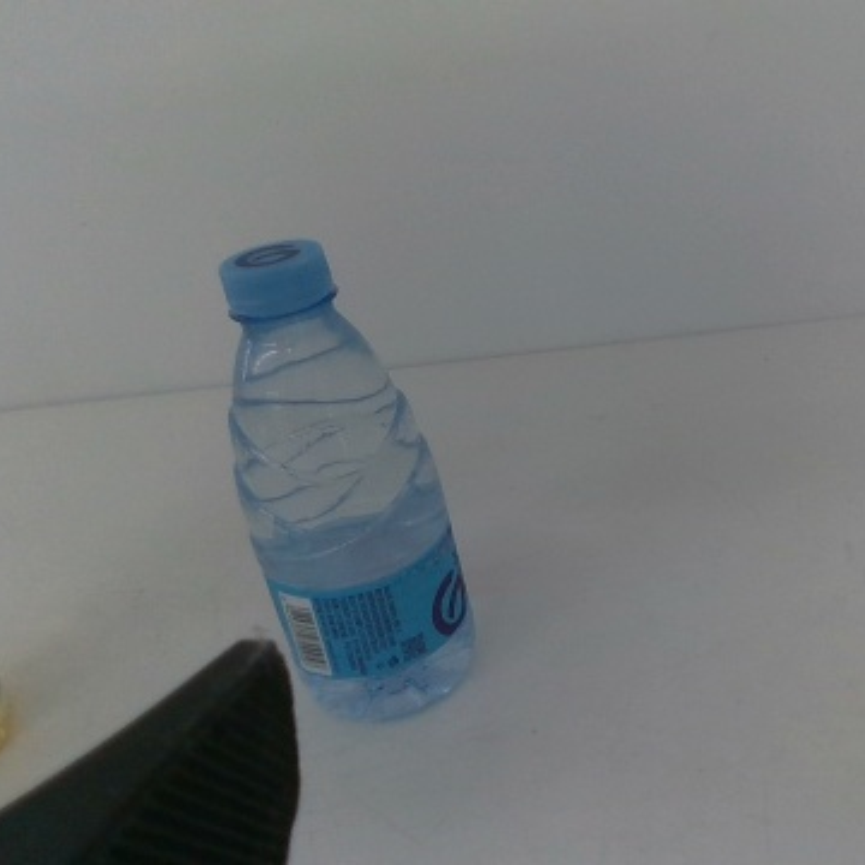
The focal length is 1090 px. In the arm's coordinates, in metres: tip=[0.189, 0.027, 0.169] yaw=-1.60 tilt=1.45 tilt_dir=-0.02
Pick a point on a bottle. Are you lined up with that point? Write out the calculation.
Bottle: at (339, 491)
Going straight down, the gripper lands: below the image
Error right in the image ≈ -0.088 m
Error up in the image ≈ 0.204 m
Image right, in the arm's axes = (cos(yaw), sin(yaw)) = (cos(-1.60), sin(-1.60)) = (-0.029, -1.000)
Image up, in the arm's axes = (-sin(yaw), cos(yaw)) = (1.000, -0.029)
Move = error right · image right + error up · image up = -0.088 · (-0.029, -1.000) + 0.204 · (1.000, -0.029) = (0.207, 0.082) m
Goal = tip + move = (0.189, 0.027) + (0.207, 0.082) = (0.396, 0.109) m
Distance to move = √(0.207² + 0.082²) = 0.223 m
Lined up (within 0.02 m)? 0.223 ≥ 0.02, so no
